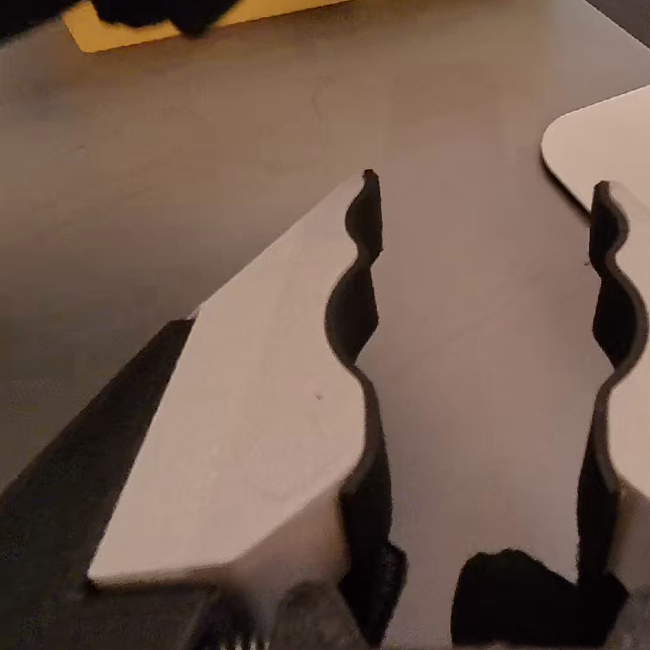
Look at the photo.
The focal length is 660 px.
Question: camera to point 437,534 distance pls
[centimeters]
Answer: 18.8cm.

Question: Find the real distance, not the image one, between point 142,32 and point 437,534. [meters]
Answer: 0.275m.

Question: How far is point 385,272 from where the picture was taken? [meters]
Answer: 0.242m.

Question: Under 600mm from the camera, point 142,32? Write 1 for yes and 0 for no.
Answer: 1

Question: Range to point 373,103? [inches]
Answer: 11.8in.

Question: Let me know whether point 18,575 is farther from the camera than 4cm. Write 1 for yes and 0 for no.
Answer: 1

